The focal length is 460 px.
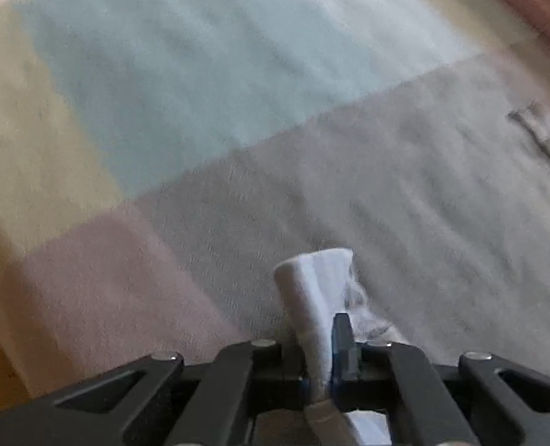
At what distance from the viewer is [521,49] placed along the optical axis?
58.7 centimetres

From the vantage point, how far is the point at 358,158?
262mm

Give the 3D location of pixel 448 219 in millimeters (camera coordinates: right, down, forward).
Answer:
(105, -2, 262)

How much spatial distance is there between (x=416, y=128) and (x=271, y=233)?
0.159 m

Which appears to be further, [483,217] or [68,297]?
[483,217]

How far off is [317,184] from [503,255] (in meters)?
0.133

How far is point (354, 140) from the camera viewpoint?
10.62 inches

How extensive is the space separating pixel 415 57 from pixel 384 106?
11.3 centimetres

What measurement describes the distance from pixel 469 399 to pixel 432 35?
17.63 inches

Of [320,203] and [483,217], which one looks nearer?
[320,203]

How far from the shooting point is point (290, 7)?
34.5cm

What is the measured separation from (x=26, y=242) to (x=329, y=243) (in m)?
0.136

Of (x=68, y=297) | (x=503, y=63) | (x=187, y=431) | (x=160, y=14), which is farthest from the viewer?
(x=503, y=63)

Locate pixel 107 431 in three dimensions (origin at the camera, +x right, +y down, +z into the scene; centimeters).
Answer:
(-2.8, 3.4, 6.6)

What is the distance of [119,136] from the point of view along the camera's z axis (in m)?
0.205

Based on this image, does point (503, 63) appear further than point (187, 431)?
Yes

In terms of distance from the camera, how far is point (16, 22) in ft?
0.723

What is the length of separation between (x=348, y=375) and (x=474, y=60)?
457 mm

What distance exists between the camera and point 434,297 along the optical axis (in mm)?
221

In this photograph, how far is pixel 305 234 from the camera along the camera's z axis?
21.5cm

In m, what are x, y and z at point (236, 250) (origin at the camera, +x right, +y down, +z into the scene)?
(-0.017, 0.012, 0.195)

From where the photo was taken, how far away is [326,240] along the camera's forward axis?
0.217m

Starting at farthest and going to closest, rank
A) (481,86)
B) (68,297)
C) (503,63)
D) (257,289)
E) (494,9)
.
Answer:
(494,9)
(503,63)
(481,86)
(257,289)
(68,297)
